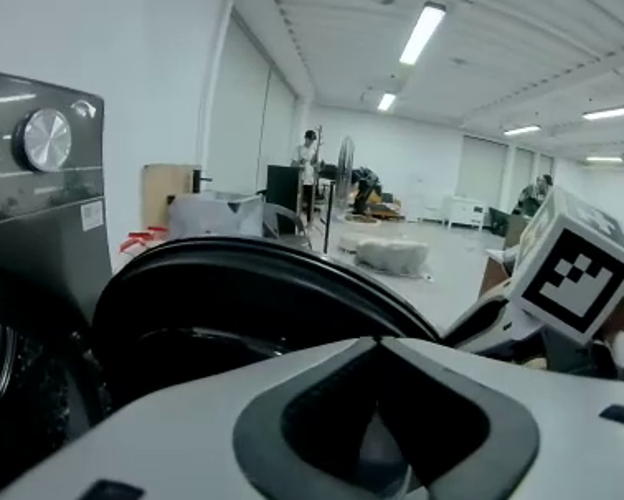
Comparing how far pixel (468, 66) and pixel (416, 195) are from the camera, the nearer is pixel (468, 66).
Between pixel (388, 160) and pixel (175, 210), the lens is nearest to pixel (175, 210).
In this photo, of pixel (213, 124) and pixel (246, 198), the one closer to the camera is pixel (246, 198).
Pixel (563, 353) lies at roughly 0.4 feet from the camera.
